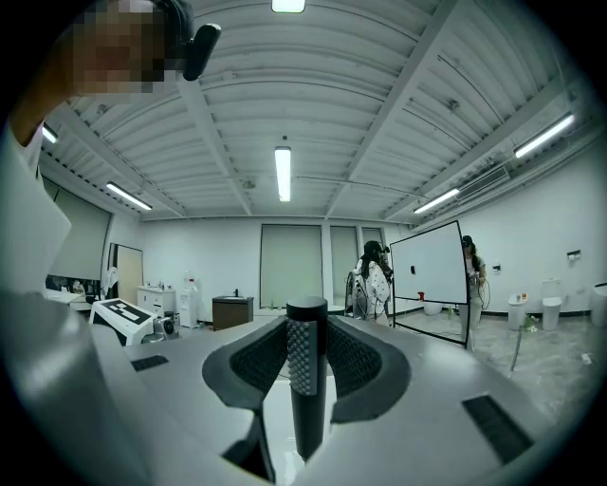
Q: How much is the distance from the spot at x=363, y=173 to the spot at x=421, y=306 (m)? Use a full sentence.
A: distance from the spot at x=363, y=173 to the spot at x=421, y=306 is roughly 5.81 meters
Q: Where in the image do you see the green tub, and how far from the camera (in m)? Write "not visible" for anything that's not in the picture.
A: not visible
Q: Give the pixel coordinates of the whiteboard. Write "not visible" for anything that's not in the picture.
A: x=432, y=267
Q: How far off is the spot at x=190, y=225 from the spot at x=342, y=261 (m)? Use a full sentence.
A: A string stretched from the spot at x=342, y=261 to the spot at x=190, y=225 would measure 6.41 meters.
